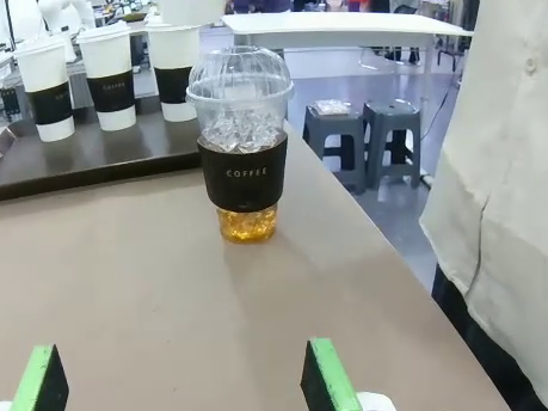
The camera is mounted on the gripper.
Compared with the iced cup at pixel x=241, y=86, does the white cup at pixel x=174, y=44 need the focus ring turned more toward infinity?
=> yes
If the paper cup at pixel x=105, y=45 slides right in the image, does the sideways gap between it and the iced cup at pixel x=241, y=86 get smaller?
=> yes
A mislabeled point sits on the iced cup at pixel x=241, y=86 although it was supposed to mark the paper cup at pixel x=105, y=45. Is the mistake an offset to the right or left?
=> right
